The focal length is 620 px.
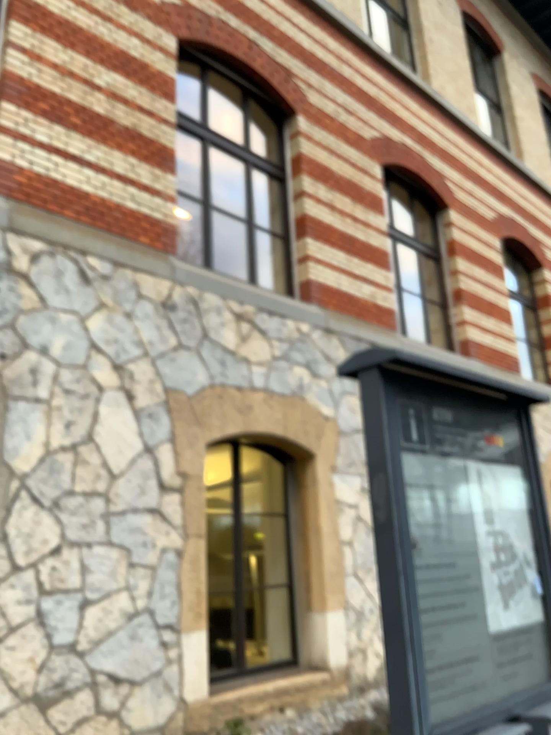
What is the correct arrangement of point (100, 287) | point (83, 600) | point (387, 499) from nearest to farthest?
point (387, 499) → point (83, 600) → point (100, 287)

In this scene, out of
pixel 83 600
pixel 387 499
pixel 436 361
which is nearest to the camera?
pixel 387 499

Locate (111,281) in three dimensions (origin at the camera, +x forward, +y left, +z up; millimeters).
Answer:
(4699, 1225, 591)

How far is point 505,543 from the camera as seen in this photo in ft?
7.68

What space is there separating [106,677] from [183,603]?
0.71 metres

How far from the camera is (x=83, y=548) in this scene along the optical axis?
4.04 m

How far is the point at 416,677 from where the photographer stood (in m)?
1.78

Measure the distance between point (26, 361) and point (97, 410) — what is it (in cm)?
59

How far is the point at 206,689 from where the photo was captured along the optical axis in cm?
446

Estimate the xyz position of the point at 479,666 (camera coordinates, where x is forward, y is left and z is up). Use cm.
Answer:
(203, -67, -100)

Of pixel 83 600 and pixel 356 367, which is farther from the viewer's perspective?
pixel 83 600

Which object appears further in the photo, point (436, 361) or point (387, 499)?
point (436, 361)

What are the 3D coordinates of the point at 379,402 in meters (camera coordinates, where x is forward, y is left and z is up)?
(1.98, -0.33, -0.13)

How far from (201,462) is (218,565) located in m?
0.81

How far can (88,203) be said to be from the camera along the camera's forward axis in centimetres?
486

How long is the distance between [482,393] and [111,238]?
334cm

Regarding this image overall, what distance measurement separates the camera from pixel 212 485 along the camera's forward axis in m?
4.90

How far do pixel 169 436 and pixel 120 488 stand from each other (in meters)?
0.57

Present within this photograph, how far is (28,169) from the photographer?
4613 millimetres

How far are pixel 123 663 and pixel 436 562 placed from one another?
2.86 meters

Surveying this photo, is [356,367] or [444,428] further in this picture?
[444,428]

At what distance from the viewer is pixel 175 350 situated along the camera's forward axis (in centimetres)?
498

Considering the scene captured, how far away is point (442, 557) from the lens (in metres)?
2.04
